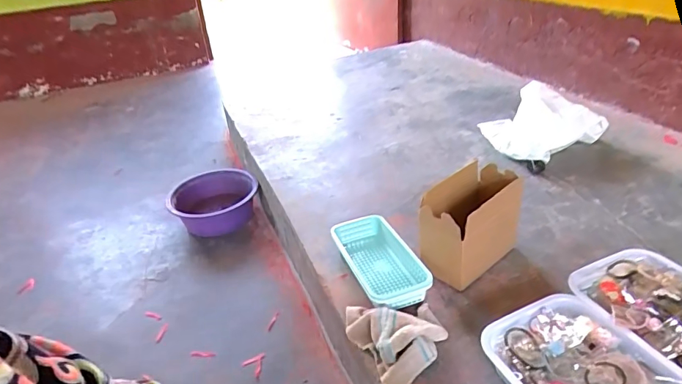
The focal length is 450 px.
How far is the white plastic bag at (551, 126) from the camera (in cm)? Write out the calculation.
Endpoints: (477, 126), (608, 122)
Physical size ≈ 38.9 cm
Size in pixels = √((608 − 477)² + (126 − 122)²) = 131 px
Depth = focal length × physical size ÷ size in pixels = 450 × 38.9 ÷ 131 = 133.6 cm
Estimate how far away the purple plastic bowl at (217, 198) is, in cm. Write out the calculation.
Endpoints: (165, 201), (253, 201)
Physical size ≈ 29.3 cm
Size in pixels = 253 − 165 = 88 px
Depth = focal length × physical size ÷ size in pixels = 450 × 29.3 ÷ 88 = 149.8 cm
